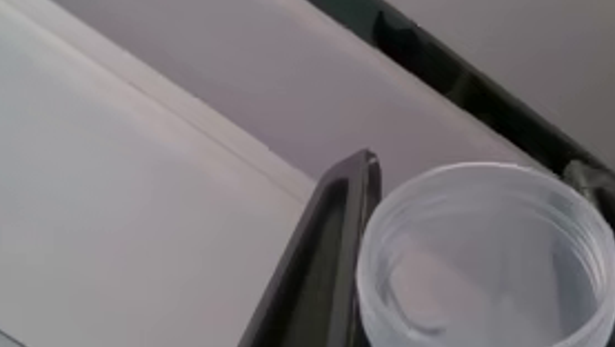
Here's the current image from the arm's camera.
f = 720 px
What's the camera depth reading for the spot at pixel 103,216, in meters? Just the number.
0.89

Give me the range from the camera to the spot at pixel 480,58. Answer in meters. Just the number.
1.42

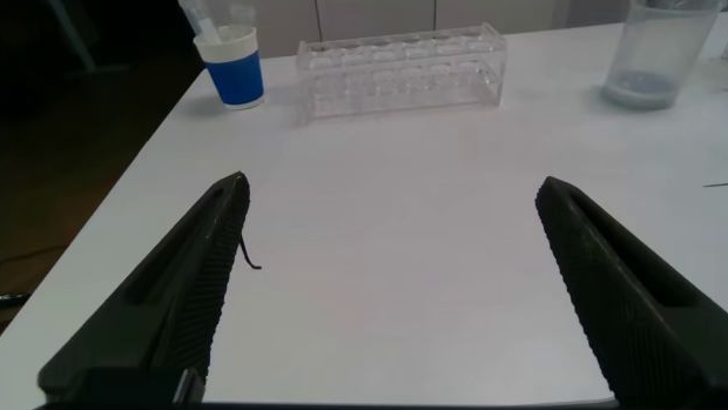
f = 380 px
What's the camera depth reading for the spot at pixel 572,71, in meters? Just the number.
0.52

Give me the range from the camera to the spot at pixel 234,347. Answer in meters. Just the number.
0.25

